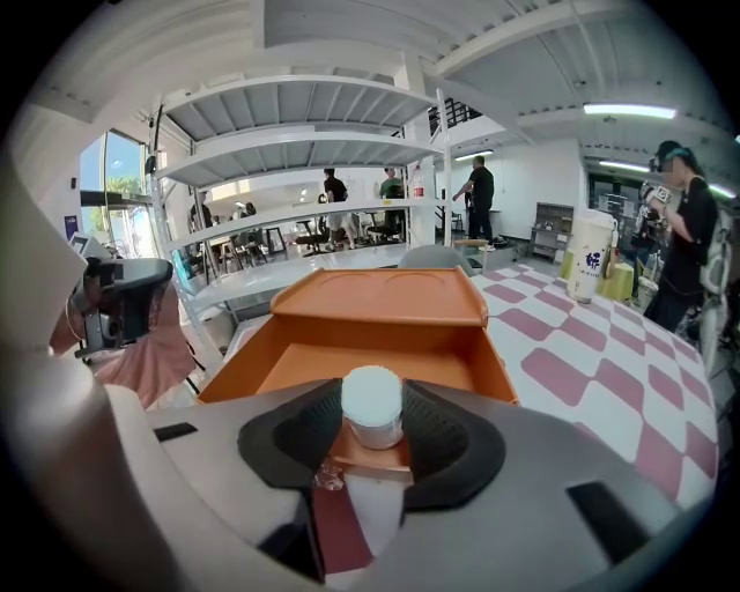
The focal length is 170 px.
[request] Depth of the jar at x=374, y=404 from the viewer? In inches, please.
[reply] Its depth is about 3.6 inches.
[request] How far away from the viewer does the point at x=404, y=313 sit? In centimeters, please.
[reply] 17.6 centimeters or so.
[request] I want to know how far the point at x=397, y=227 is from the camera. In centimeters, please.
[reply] It's about 311.7 centimeters away.
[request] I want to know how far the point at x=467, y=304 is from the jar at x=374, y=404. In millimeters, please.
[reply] The distance is about 143 millimeters.
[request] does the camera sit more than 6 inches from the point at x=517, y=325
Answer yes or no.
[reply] yes
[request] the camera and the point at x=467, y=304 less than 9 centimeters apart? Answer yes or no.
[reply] no
